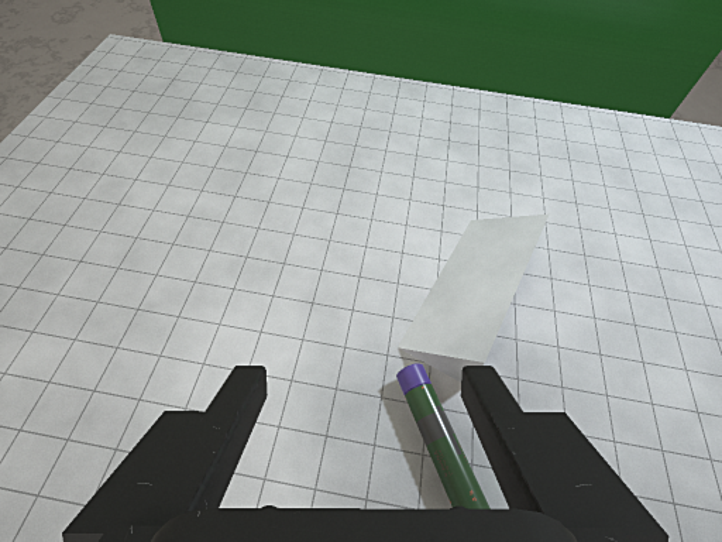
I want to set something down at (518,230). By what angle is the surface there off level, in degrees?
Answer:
37°
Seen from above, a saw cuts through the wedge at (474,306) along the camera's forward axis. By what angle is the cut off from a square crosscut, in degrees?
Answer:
60°
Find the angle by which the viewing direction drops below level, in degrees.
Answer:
56°
